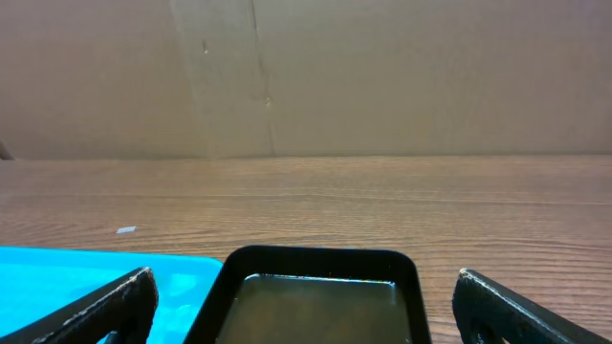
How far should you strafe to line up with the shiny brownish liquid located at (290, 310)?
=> 1.4 centimetres to the left
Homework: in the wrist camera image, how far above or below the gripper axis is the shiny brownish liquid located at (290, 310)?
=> 18.0 centimetres down
